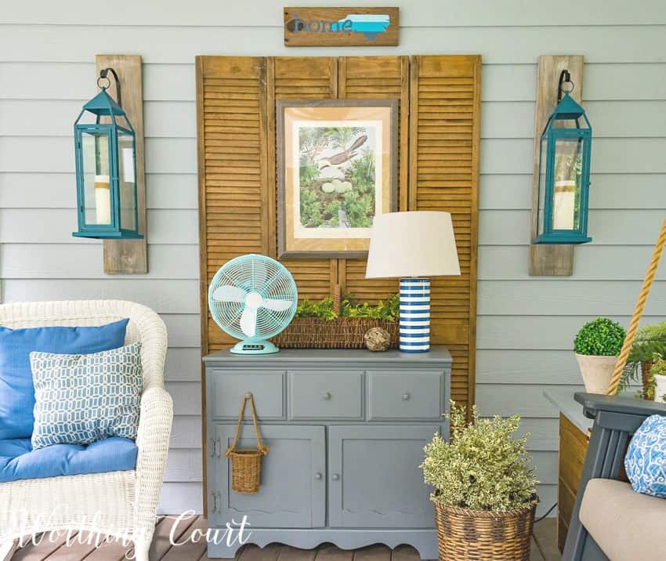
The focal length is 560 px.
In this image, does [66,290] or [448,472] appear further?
[66,290]

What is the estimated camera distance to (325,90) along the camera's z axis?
261 centimetres

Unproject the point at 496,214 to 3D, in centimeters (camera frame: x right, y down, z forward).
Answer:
(78, -31, 264)

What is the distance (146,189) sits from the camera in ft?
8.79

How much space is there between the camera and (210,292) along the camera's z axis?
7.71 ft

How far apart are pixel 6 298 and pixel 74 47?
125cm

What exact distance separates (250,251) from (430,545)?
1.51 m

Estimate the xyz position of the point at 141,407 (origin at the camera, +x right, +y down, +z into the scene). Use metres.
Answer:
(-0.73, 0.48, 2.11)

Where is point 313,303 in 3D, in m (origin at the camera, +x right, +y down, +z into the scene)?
(-0.09, 0.11, 2.65)

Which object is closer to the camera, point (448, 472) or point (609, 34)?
point (448, 472)

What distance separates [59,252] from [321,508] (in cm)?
172

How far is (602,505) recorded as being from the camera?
146cm

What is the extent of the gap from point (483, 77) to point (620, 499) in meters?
1.91

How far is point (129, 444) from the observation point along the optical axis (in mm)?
2031

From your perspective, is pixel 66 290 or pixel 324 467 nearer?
pixel 324 467

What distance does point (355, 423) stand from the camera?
2.27m

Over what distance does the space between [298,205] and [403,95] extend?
71cm

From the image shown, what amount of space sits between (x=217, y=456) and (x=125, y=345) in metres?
0.66

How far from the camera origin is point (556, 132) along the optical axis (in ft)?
7.95

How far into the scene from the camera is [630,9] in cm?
257

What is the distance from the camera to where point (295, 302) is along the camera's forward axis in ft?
7.82
